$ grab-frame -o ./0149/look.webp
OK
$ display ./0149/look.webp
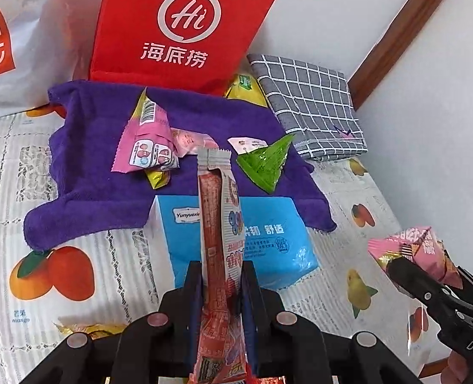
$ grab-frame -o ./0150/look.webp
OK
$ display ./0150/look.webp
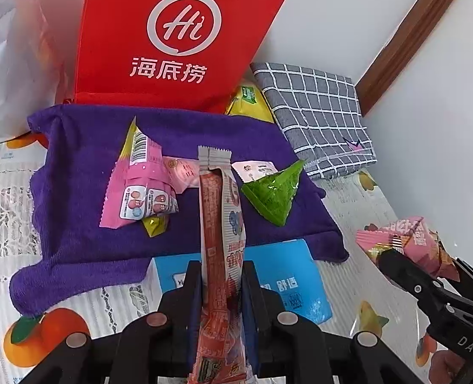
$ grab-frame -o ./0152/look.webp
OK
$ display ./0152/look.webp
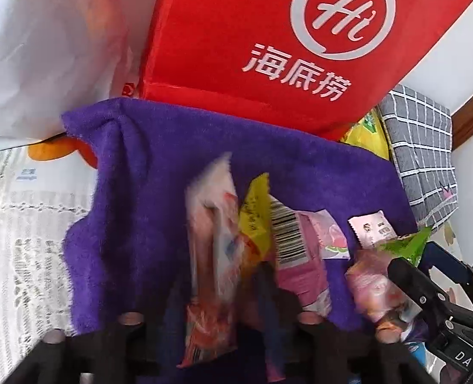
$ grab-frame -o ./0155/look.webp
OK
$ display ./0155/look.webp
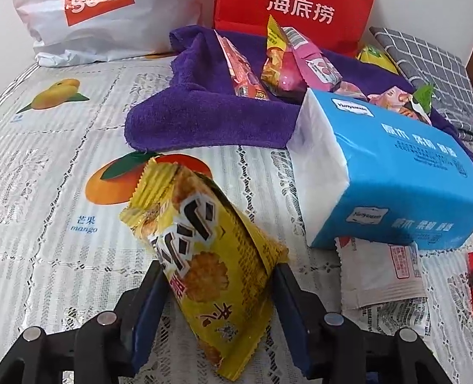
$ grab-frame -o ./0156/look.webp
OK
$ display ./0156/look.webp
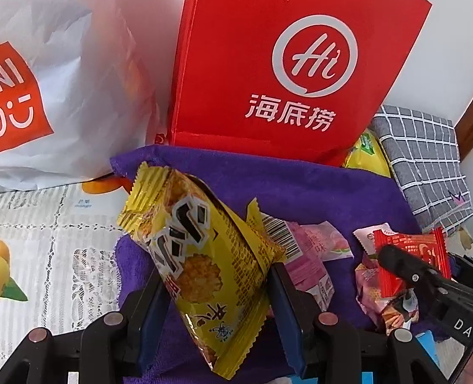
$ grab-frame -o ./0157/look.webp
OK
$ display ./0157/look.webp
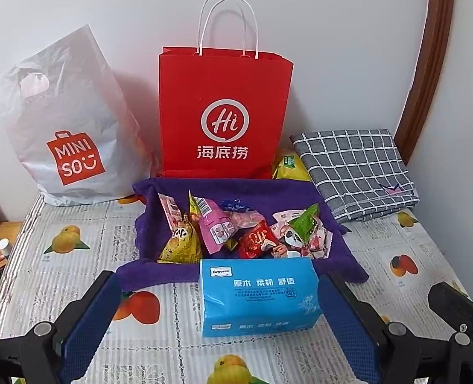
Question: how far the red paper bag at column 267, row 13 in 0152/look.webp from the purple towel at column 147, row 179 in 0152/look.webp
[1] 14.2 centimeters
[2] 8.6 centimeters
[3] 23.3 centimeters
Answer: 1

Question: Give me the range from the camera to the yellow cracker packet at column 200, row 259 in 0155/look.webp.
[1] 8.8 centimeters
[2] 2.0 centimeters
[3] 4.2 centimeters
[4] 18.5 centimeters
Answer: 1

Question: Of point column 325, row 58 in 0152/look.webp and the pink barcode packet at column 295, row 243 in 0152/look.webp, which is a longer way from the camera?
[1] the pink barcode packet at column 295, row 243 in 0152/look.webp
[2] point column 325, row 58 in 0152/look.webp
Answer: 2

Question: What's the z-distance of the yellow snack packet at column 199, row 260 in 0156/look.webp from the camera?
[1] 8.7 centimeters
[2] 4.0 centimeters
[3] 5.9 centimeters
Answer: 1

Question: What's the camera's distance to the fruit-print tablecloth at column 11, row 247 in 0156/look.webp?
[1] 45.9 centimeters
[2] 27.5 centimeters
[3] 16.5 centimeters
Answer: 3

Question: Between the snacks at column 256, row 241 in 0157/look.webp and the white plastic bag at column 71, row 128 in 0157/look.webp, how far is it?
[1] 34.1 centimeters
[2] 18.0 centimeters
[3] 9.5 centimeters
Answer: 1

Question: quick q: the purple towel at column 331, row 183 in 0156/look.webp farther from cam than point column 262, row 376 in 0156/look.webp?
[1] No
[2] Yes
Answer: 2

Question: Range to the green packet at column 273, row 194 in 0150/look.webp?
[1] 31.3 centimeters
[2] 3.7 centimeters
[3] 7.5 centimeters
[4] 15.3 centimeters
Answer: 1

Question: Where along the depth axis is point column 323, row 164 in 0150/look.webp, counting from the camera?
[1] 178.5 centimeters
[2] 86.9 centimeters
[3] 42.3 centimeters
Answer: 3

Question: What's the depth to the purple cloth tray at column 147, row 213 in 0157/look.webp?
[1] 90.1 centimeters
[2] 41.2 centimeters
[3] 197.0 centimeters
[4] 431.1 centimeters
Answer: 2

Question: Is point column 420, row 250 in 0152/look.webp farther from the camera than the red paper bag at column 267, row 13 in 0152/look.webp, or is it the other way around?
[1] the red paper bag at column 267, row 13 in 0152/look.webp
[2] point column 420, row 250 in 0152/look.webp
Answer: 2

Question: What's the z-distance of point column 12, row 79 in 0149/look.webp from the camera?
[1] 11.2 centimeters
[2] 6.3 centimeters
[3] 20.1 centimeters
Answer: 3

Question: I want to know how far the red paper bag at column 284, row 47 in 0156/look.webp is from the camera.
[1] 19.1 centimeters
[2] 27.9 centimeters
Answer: 1

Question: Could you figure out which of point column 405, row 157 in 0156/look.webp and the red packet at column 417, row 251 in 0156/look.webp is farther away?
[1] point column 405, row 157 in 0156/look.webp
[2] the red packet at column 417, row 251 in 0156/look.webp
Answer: 1

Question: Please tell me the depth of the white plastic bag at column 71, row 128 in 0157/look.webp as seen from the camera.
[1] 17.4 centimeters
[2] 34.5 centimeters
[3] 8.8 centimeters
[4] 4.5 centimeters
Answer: 2

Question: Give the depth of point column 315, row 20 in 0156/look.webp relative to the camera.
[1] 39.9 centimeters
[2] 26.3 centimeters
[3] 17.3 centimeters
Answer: 3

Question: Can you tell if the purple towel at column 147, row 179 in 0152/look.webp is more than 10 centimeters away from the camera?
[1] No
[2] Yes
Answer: 2

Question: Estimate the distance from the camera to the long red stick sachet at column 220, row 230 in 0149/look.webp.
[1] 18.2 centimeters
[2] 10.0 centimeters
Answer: 2

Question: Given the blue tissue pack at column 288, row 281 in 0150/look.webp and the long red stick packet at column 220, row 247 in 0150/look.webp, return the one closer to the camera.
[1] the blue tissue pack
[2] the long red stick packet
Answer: 2

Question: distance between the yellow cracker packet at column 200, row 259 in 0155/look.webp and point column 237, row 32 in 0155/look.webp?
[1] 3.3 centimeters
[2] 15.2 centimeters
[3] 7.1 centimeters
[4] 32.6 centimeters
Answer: 4

